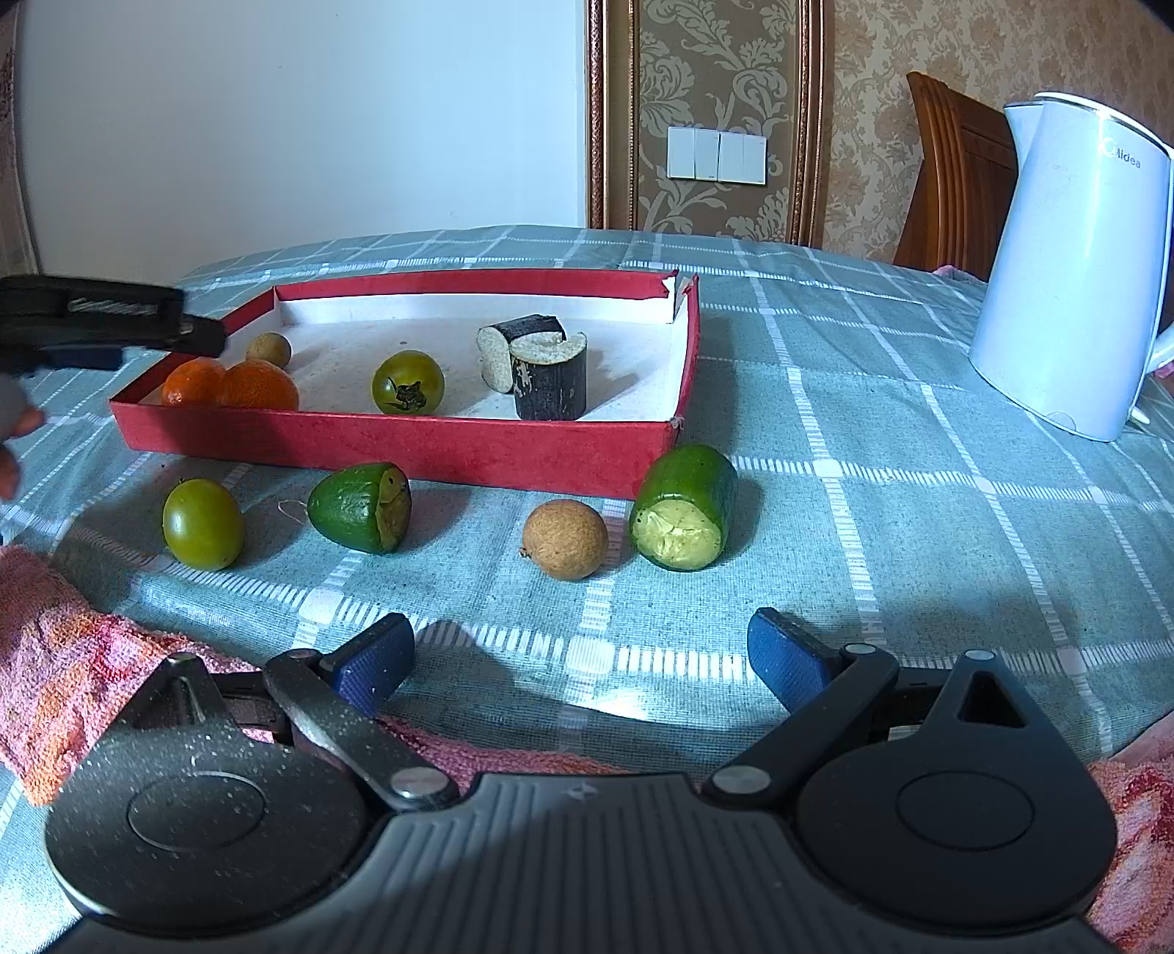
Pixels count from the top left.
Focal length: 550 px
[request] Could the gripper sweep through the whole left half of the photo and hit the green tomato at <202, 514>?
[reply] Yes
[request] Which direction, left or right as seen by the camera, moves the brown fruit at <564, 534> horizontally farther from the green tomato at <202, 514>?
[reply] Right
